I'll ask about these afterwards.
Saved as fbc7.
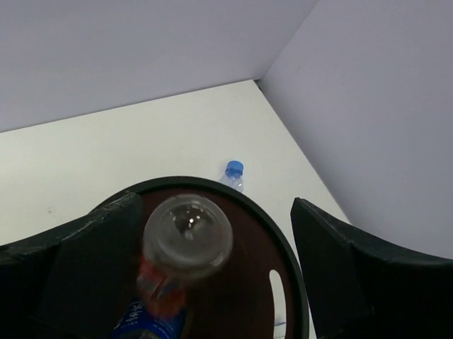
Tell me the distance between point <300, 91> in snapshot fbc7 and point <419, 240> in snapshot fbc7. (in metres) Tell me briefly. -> Straight line: 0.421 m.
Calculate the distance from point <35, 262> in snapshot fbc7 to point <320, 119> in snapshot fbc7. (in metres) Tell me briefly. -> Roughly 0.668 m in a straight line.
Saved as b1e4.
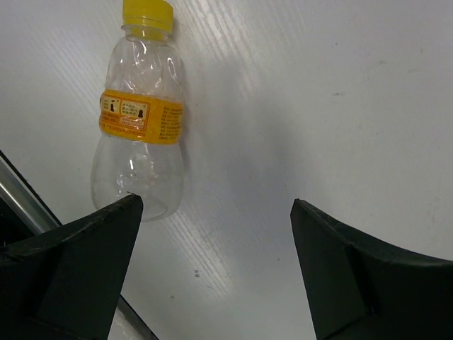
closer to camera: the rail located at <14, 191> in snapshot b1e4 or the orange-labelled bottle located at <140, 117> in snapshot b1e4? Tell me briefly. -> The orange-labelled bottle sits closer.
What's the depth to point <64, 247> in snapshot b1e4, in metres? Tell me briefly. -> 0.081 m from the camera.
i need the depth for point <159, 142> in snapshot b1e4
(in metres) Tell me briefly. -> 0.188 m, roughly.
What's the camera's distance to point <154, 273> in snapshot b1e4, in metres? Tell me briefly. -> Maybe 0.280 m.
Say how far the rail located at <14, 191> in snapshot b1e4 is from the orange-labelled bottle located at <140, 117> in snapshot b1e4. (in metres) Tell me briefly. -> Somewhere around 0.160 m.
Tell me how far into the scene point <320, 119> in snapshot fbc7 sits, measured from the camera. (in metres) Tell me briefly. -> I'd estimate 0.660 m.
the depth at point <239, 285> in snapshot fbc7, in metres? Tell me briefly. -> I'd estimate 0.278 m.
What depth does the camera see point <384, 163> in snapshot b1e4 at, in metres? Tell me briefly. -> Somewhere near 0.245 m.
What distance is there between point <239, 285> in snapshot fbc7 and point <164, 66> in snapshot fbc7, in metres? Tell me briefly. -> Just about 0.388 m.
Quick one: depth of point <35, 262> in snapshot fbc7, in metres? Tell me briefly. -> About 0.068 m from the camera.
